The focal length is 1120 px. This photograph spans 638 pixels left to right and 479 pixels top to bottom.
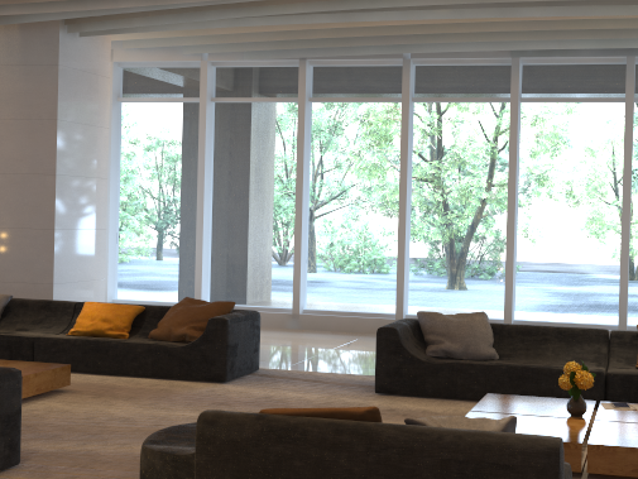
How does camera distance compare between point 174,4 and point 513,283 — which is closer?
point 174,4

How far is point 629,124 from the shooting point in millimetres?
13341

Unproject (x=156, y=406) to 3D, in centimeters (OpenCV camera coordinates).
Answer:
(-124, 127, 860)

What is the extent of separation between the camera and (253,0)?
415 inches

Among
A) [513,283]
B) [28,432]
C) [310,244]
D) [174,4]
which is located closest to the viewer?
[28,432]

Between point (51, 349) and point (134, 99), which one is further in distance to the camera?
point (134, 99)

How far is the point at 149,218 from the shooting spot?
15.4m

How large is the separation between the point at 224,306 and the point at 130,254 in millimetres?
5379

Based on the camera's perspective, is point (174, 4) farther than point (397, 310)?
No

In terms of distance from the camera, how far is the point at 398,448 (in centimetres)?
491

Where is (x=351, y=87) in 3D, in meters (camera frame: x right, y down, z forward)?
(0.43, -1.97, 14.56)

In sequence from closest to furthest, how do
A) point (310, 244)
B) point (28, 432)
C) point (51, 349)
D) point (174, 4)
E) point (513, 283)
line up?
point (28, 432), point (51, 349), point (174, 4), point (513, 283), point (310, 244)

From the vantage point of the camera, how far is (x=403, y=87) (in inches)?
556

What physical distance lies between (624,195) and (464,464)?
920 centimetres

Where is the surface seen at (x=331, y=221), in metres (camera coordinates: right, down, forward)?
(0.17, -0.23, 14.67)

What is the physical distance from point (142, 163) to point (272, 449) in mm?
10786

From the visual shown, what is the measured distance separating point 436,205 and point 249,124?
2.76 m

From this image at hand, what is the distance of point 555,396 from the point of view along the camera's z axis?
893cm

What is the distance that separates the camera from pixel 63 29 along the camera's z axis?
42.3 ft

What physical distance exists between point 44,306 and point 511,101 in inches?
243

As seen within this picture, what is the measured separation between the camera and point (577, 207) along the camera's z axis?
13.8 m

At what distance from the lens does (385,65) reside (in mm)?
14402

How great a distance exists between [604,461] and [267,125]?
9.21 meters
